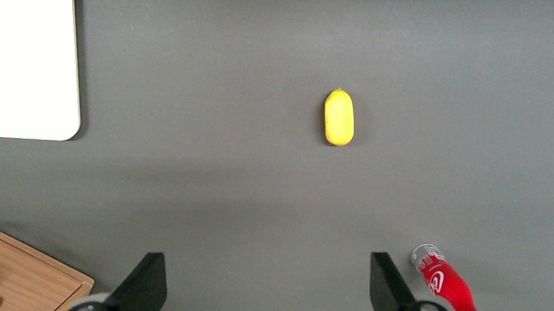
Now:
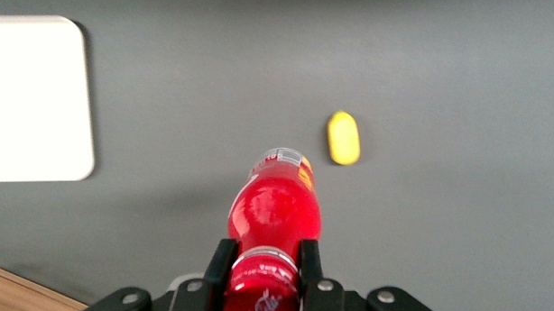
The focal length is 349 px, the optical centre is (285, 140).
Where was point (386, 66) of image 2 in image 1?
[390, 44]
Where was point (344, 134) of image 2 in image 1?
[339, 113]
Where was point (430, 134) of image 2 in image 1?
[431, 120]
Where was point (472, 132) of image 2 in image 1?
[475, 121]
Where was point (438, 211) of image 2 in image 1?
[432, 201]
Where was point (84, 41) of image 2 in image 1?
out of view
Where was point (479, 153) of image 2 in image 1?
[481, 144]
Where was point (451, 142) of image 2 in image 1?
[452, 130]
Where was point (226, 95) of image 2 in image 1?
[219, 63]
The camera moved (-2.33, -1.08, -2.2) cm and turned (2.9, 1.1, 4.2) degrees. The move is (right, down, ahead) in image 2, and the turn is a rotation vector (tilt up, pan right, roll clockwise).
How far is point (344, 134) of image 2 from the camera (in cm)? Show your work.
In image 1: (339, 113)
Lens distortion: small
With the camera's turn undone = (339, 113) rotated by (-2.9, -1.1, -4.2) degrees = (331, 127)
Parallax in x = 331 - 344 = -13 px
Pixels from centre = 331 - 285 = 46 px
Depth = (focal length * move right - pixels from centre * move ahead) / parallax = (349 * (-2.33) - 46 * (-2.2)) / (-13) = (-813.17 - (-101.2)) / (-13) = -711.97 / (-13) = 54.8 cm
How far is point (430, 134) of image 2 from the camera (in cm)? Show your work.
In image 1: (431, 120)
Lens distortion: small
With the camera's turn undone = (431, 120) rotated by (-2.9, -1.1, -4.2) degrees = (422, 127)
Parallax in x = 422 - 430 = -8 px, too small to triangulate
Depth by eye: about 59.7 cm
